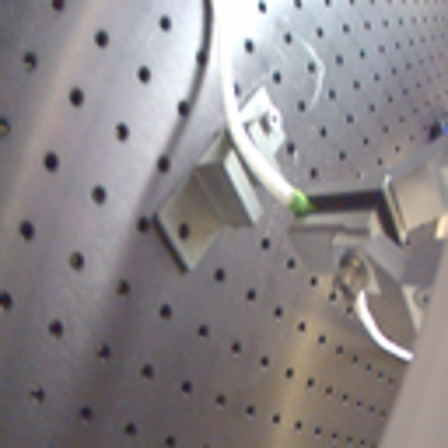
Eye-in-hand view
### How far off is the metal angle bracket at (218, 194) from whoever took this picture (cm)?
18.4 centimeters

